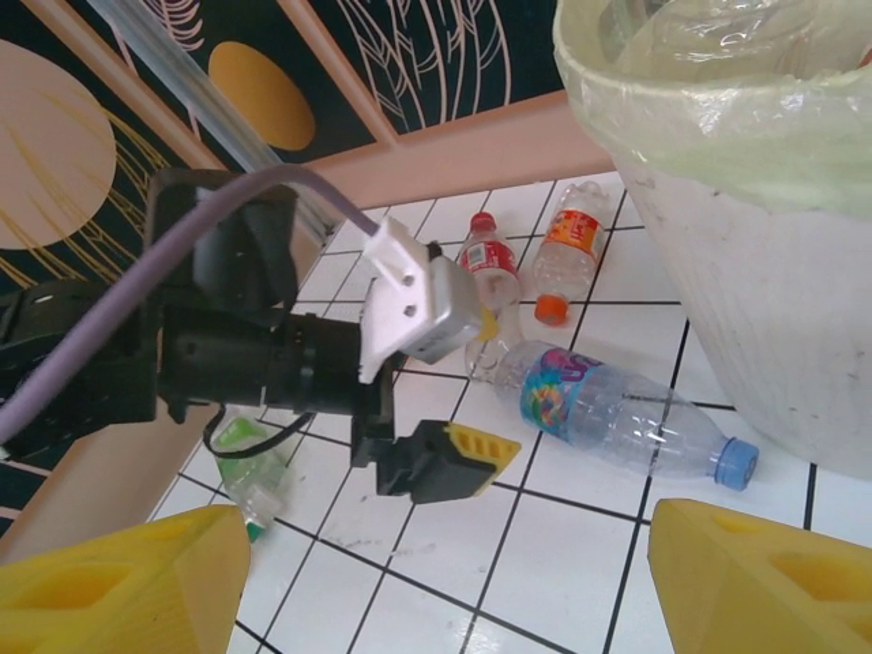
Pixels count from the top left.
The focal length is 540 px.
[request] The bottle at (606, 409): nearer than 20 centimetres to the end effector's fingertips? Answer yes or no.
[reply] No.
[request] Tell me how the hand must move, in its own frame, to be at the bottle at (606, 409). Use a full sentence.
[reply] In the end effector's own frame, reaching the bottle at (606, 409) takes a move of 12.1 centimetres to the right, 15.0 centimetres down and 25.5 centimetres forward.
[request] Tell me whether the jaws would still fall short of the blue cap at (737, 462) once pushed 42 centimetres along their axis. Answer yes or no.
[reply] No.
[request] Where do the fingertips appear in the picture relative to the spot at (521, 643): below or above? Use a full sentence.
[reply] The fingertips appear above the spot at (521, 643) in the picture.
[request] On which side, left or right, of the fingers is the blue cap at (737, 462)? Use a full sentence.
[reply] To grasp the blue cap at (737, 462), the jaws have to slide right.
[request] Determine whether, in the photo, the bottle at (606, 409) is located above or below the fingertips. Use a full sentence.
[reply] In the photo, the bottle at (606, 409) is above the fingertips.
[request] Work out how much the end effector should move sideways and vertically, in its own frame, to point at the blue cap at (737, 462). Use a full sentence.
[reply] The sideways and vertical offset from the gripper's axis to the blue cap at (737, 462) is 18.7 centimetres to the right and 15.1 centimetres down.
